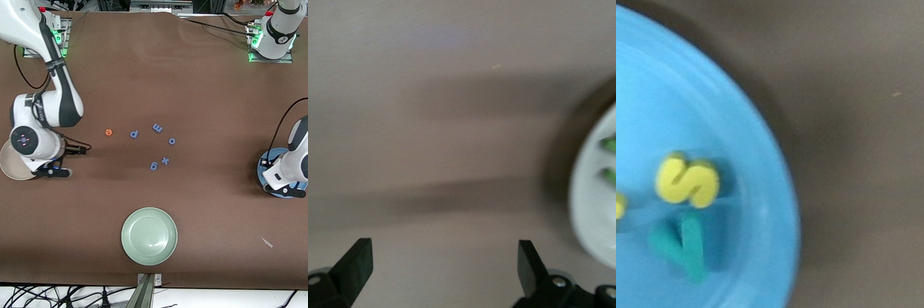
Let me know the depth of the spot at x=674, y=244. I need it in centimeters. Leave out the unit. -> 21.3
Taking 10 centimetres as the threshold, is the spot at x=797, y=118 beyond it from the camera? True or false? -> true
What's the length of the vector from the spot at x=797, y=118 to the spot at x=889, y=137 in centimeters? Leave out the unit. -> 3.8
